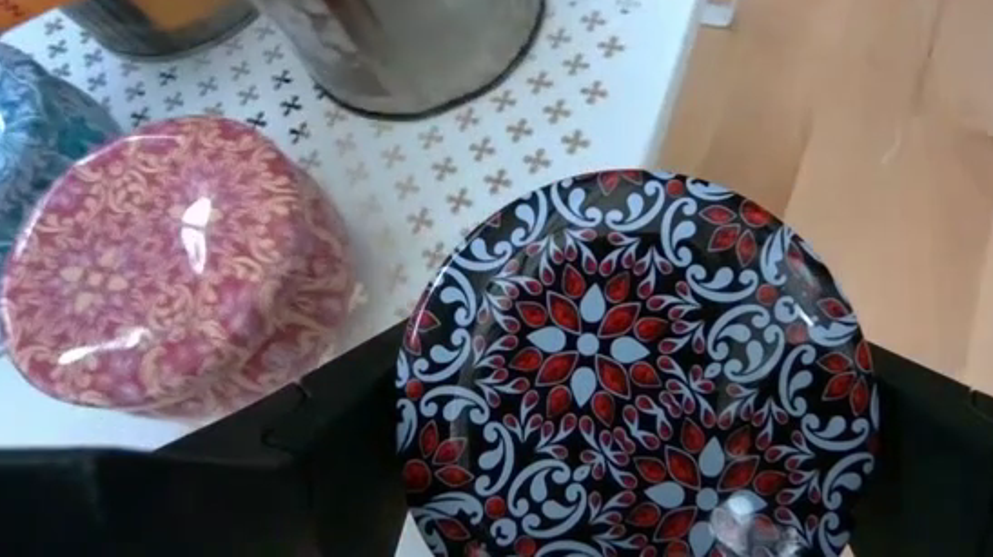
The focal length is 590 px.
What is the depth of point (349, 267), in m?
0.13
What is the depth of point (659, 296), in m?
0.07
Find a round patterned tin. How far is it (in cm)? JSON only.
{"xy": [638, 403], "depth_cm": 7.1}
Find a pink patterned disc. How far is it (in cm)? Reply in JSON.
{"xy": [178, 276], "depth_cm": 11.2}
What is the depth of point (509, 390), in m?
0.07
